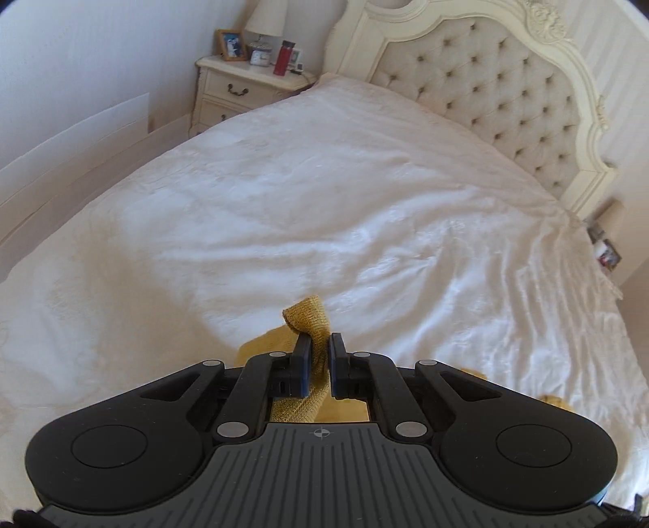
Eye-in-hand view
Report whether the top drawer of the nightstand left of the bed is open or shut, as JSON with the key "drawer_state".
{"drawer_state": "shut"}
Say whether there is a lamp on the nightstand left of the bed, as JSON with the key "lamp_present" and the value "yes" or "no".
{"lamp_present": "yes"}
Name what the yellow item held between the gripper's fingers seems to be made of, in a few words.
Knitted or woven fabric
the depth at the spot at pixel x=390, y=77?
1.267 m.
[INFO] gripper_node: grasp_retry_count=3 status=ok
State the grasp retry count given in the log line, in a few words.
3 retries
